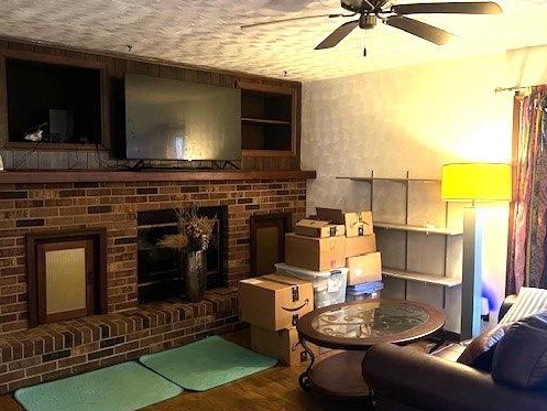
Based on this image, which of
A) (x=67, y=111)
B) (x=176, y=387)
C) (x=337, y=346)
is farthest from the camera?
(x=67, y=111)

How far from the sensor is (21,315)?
12.4 ft

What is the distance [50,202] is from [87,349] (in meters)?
1.08

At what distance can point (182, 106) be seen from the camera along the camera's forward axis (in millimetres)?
4396

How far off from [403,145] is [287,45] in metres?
1.44

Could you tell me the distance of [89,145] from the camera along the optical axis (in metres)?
4.08

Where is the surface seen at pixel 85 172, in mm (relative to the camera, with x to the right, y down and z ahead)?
(-1353, -237, 3887)

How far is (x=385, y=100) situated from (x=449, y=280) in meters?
1.64

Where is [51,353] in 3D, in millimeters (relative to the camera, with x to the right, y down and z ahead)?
(-1503, 997, 3646)

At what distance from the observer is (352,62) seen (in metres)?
4.40

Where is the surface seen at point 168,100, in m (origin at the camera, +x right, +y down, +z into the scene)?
(-0.83, -0.83, 4.31)

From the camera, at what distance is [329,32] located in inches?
135

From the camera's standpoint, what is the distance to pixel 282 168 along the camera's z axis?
545 cm

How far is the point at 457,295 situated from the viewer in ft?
14.3

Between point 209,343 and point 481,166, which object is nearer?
point 481,166

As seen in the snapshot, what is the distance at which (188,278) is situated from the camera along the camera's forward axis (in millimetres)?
4511

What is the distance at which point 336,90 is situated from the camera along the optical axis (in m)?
5.15

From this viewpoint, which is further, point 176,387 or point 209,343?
point 209,343

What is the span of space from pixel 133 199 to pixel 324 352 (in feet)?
6.25

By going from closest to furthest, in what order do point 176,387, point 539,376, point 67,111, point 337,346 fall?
1. point 539,376
2. point 337,346
3. point 176,387
4. point 67,111

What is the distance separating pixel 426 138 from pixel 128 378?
9.72 feet

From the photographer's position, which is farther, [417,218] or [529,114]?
[417,218]

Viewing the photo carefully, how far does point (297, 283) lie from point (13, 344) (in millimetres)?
1954
